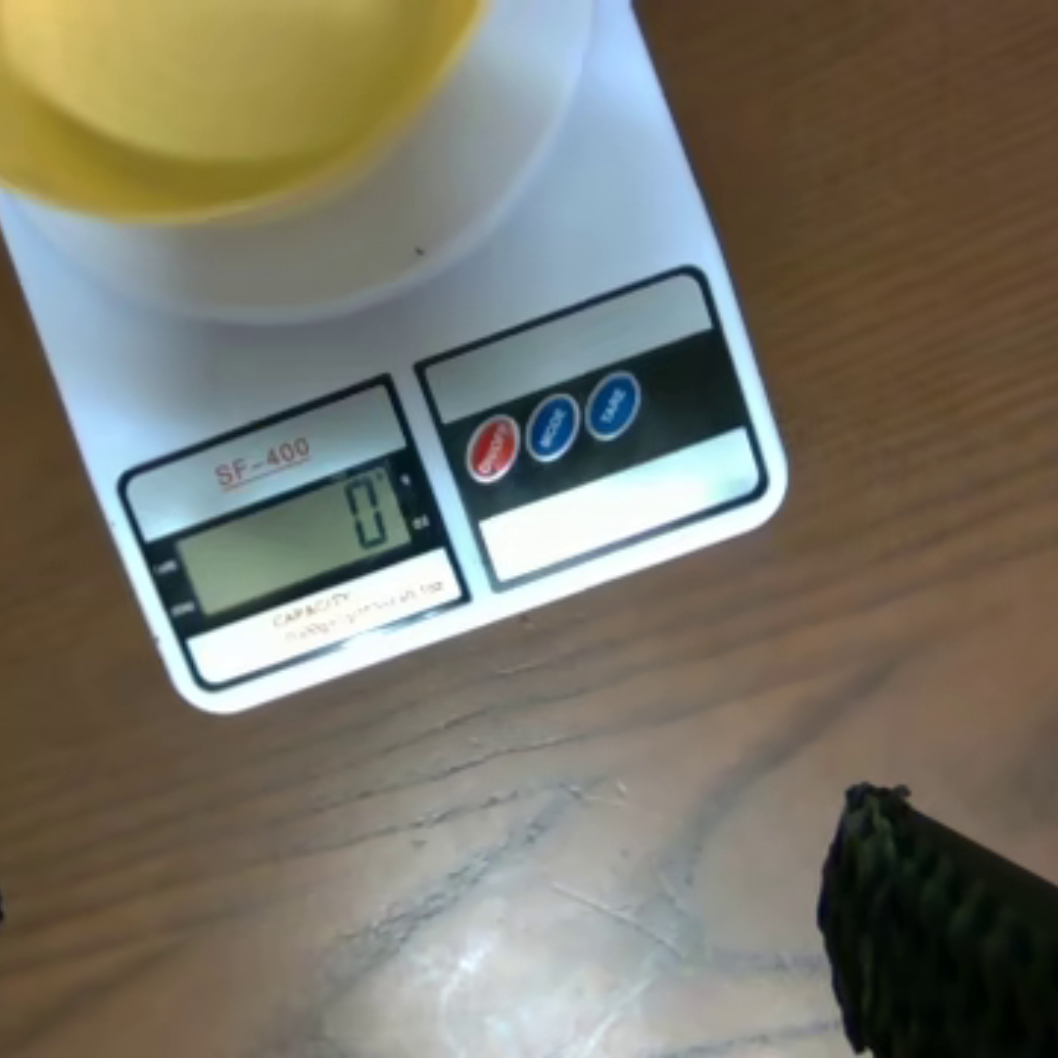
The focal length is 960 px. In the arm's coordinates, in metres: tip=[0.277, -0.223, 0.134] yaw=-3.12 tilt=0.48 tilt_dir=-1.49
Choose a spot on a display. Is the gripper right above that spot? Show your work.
Display: pixel (263, 553)
Where the gripper would land: (417, 678)
Offset right in the picture ≈ -0.036 m
Offset up in the picture ≈ 0.031 m
Picture right, in the arm's axes = (cos(yaw), sin(yaw)) = (cos(-3.12), sin(-3.12)) = (-1.000, -0.022)
Picture up, in the arm's axes = (-sin(yaw), cos(yaw)) = (0.022, -1.000)
Move = offset right × picture right + offset up × picture up = -0.036 × (-1.000, -0.022) + 0.031 × (0.022, -1.000) = (0.037, -0.030) m
New position = tip + move = (0.277, -0.223) + (0.037, -0.030) = (0.314, -0.253) m
Length of the move = √(0.037² + (-0.030)²) = 0.048 m
Lined up (within 0.02 m)? 0.048 ≥ 0.02, so no
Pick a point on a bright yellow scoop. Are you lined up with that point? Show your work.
Bright yellow scoop: pixel (177, 113)
Where the gripper would land: (417, 678)
Offset right in the picture ≈ -0.050 m
Offset up in the picture ≈ 0.123 m
Picture right, in the arm's axes = (cos(yaw), sin(yaw)) = (cos(-3.12), sin(-3.12)) = (-1.000, -0.022)
Picture up, in the arm's axes = (-sin(yaw), cos(yaw)) = (0.022, -1.000)
Move = offset right × picture right + offset up × picture up = -0.050 × (-1.000, -0.022) + 0.123 × (0.022, -1.000) = (0.053, -0.122) m
New position = tip + move = (0.277, -0.223) + (0.053, -0.122) = (0.330, -0.345) m
Length of the move = √(0.053² + (-0.122)²) = 0.133 m
Lined up (within 0.02 m)? 0.133 ≥ 0.02, so no
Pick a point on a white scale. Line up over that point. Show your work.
White scale: pixel (412, 386)
Where the gripper would land: (417, 678)
Offset right in the picture ≈ -0.002 m
Offset up in the picture ≈ 0.069 m
Picture right, in the arm's axes = (cos(yaw), sin(yaw)) = (cos(-3.12), sin(-3.12)) = (-1.000, -0.022)
Picture up, in the arm's axes = (-sin(yaw), cos(yaw)) = (0.022, -1.000)
Move = offset right × picture right + offset up × picture up = -0.002 × (-1.000, -0.022) + 0.069 × (0.022, -1.000) = (0.004, -0.069) m
New position = tip + move = (0.277, -0.223) + (0.004, -0.069) = (0.281, -0.292) m
Length of the move = √(0.004² + (-0.069)²) = 0.069 m
Lined up to begin with (within 0.02 m)? 0.069 ≥ 0.02, so no
